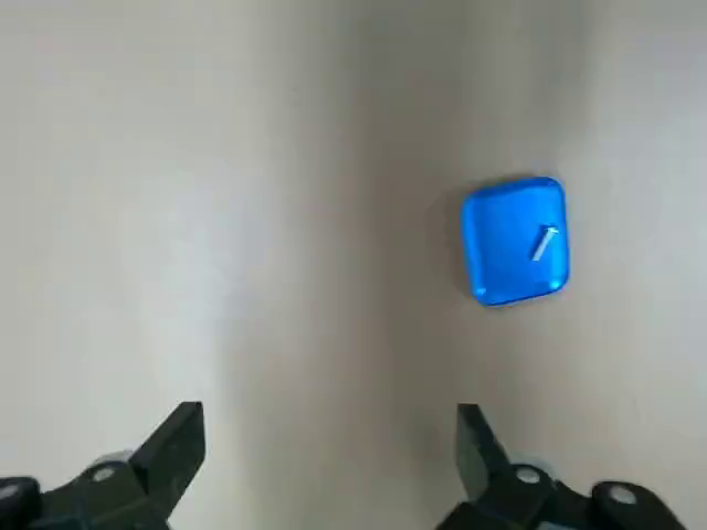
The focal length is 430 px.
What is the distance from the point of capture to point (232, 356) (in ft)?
1.394

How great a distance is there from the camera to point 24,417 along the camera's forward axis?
0.446 meters

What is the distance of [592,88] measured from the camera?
1.138ft

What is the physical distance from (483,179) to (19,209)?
412 mm

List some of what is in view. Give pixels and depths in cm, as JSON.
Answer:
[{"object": "long silver screw", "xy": [541, 244], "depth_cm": 36.5}]

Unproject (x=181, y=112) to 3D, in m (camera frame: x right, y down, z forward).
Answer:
(-0.144, -0.132, 0.354)

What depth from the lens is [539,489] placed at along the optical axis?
9.1 cm

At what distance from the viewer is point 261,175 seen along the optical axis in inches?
14.59

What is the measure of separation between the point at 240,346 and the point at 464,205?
0.250 metres

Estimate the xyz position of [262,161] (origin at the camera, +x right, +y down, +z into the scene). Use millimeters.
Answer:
(-80, -94, 367)

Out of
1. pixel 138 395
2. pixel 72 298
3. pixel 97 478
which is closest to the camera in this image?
pixel 97 478

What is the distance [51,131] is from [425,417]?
1.436 feet

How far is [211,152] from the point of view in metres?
0.365

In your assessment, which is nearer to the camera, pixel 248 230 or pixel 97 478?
pixel 97 478

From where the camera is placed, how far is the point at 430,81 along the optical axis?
13.70 inches

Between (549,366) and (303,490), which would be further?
(303,490)

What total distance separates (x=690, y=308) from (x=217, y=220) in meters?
0.452

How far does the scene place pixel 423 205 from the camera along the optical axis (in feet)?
1.248
